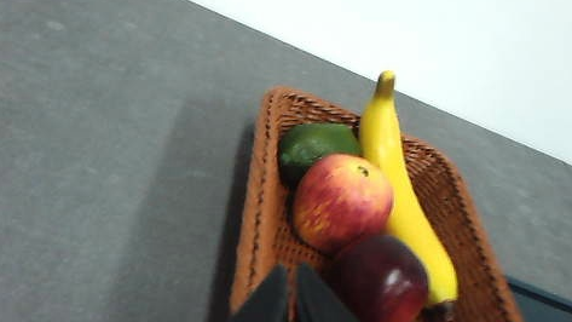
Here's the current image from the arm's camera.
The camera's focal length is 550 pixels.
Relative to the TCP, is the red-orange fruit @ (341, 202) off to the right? yes
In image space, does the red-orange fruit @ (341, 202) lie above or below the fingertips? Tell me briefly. In the image, the red-orange fruit @ (341, 202) is above the fingertips.
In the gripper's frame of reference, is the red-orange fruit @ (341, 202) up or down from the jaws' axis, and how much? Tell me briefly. It's 9.5 centimetres down.
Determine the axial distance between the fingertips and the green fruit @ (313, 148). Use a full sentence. The forward distance from the fingertips along the gripper's axis to the green fruit @ (313, 148) is 30.0 centimetres.
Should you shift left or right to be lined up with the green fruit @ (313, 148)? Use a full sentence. Relative to the gripper, the green fruit @ (313, 148) is on the right.
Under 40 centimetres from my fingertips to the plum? yes
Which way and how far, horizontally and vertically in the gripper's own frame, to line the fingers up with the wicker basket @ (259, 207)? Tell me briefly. Move 2.1 centimetres left and 8.1 centimetres down.
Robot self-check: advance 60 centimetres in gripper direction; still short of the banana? no
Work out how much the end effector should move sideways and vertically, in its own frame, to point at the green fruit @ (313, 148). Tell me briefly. Go 1.6 centimetres right and 8.0 centimetres down.
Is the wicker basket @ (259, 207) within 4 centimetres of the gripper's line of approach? no
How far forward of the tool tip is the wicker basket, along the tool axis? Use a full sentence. The forward distance from the fingertips along the gripper's axis to the wicker basket is 19.7 centimetres.
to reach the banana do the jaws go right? yes
